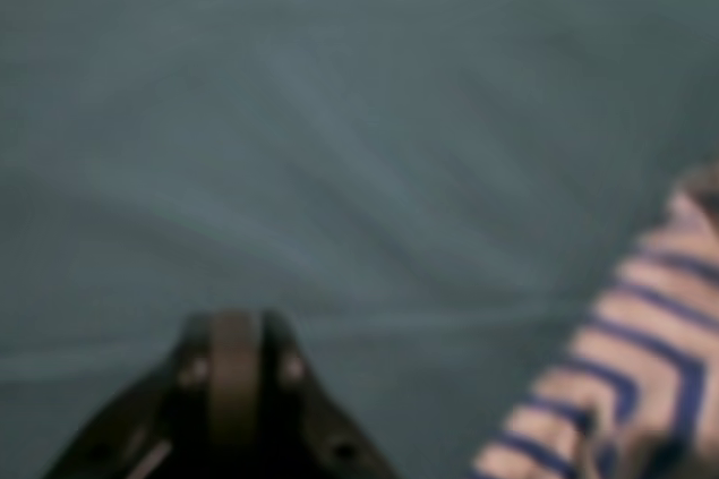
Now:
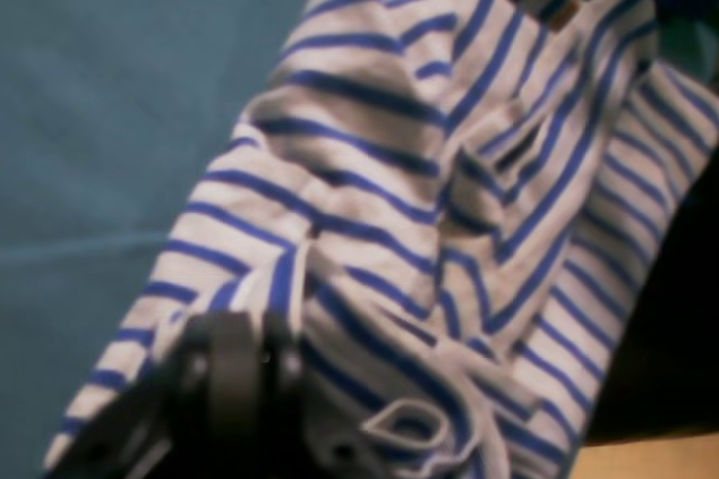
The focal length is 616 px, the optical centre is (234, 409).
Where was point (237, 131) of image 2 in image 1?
[671, 205]
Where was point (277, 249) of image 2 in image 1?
[716, 335]
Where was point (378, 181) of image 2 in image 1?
out of view
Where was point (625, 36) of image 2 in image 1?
out of view
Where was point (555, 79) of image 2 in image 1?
out of view
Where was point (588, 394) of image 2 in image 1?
out of view
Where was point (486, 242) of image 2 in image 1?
out of view
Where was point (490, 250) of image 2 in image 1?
out of view
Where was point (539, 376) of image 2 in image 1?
out of view
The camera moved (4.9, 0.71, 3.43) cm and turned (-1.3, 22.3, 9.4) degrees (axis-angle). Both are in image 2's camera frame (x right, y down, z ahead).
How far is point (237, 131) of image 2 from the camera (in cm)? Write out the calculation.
Match in image 1: (671, 205)
Lens distortion: small
Without the rotation = (671, 205) rotated by (1.3, -22.3, -9.4) degrees = (347, 182)
Parallax in x = 347 − 237 = 110 px
Pixels from centre = 347 − 234 = 113 px
Depth = (focal length × move right − pixels from centre × move ahead) / parallax = (616 × 4.9 − 113 × 3.43) / 110 = (3018.4 − 387.59) / 110 = 2630.81 / 110 = 23.9 cm
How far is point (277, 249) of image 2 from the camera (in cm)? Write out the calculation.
Match in image 1: (716, 335)
Lens distortion: small
Without the rotation = (716, 335) rotated by (1.3, -22.3, -9.4) degrees = (394, 289)
Parallax in x = 394 − 277 = 117 px
Pixels from centre = 394 − 234 = 160 px
Depth = (focal length × move right − pixels from centre × move ahead) / parallax = (616 × 4.9 − 160 × 3.43) / 117 = (3018.4 − 548.8) / 117 = 2469.6 / 117 = 21.1 cm
